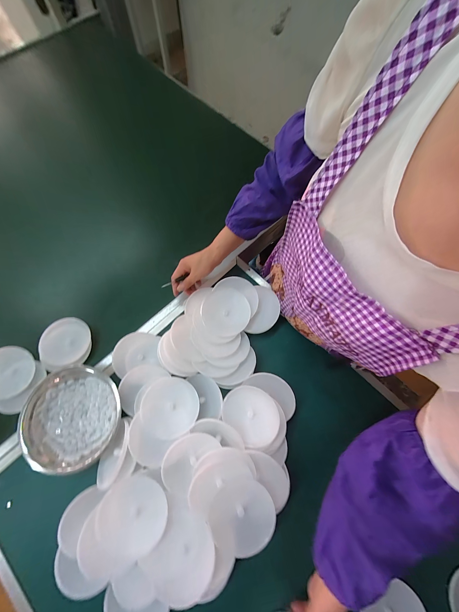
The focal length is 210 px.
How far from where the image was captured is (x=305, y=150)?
307 mm

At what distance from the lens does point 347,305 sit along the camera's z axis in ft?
0.86

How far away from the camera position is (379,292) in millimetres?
234

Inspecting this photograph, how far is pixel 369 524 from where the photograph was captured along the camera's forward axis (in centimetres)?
27.9

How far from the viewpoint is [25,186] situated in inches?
46.93

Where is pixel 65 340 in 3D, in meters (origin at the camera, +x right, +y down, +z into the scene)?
(-0.394, 0.084, 0.506)

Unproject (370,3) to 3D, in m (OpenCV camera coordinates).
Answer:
(0.106, -0.225, 0.171)

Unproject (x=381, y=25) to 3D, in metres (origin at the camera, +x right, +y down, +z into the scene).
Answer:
(0.114, -0.210, 0.171)

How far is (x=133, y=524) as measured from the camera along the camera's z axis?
354mm

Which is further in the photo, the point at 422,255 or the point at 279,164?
the point at 279,164

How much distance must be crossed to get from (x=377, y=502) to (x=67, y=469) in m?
0.51

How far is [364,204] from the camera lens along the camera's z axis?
22.0cm

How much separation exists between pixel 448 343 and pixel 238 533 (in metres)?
0.42

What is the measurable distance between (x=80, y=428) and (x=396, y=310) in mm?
595

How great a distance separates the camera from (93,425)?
1.464 ft

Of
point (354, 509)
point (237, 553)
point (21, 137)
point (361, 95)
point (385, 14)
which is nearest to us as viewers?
point (385, 14)

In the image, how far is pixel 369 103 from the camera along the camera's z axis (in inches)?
7.43

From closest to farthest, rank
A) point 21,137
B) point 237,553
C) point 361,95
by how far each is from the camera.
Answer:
point 361,95 → point 237,553 → point 21,137

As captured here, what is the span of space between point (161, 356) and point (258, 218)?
0.34m

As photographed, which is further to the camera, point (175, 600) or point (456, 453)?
point (175, 600)

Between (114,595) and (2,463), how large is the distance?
33.6 centimetres

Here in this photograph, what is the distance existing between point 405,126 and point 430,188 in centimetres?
5.3

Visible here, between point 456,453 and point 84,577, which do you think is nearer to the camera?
point 456,453
